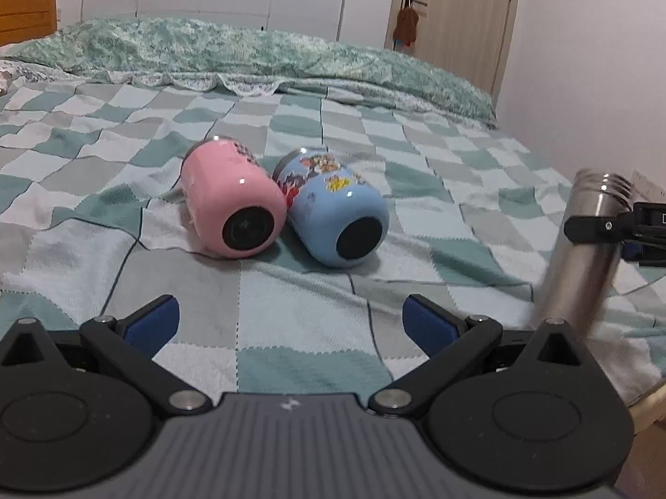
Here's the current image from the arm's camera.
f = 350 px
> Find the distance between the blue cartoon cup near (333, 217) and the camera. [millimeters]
290 millimeters
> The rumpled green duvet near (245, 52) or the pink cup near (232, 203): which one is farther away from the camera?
the rumpled green duvet
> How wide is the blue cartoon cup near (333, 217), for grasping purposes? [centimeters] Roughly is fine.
8 centimeters
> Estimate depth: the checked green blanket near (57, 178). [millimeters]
392 millimeters
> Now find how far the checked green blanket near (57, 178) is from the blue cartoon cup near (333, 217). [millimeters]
365 millimeters
